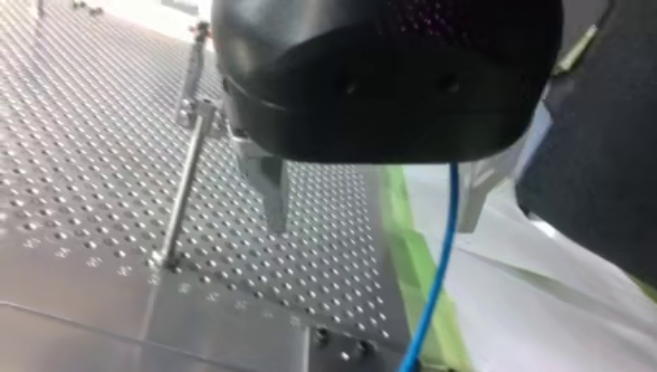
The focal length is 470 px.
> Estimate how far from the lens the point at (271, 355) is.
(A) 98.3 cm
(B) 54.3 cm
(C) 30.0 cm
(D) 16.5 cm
C
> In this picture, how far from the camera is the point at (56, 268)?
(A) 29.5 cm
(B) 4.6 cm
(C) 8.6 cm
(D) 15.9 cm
A
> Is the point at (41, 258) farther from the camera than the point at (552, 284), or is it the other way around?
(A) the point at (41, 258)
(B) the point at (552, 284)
B
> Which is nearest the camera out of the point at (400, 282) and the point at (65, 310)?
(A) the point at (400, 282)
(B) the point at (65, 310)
B
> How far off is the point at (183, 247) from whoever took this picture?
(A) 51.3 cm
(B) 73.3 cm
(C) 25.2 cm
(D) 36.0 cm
D
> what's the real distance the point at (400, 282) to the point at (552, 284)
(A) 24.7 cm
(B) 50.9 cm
A
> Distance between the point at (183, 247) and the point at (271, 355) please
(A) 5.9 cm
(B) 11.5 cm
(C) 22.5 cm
B
